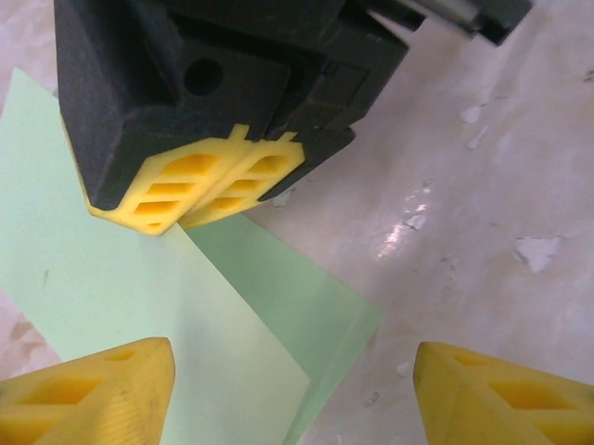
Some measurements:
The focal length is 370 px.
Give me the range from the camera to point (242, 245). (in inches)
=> Point (242, 245) sits about 6.1 inches away.
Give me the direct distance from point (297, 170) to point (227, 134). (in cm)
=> Just about 3.3 centimetres.
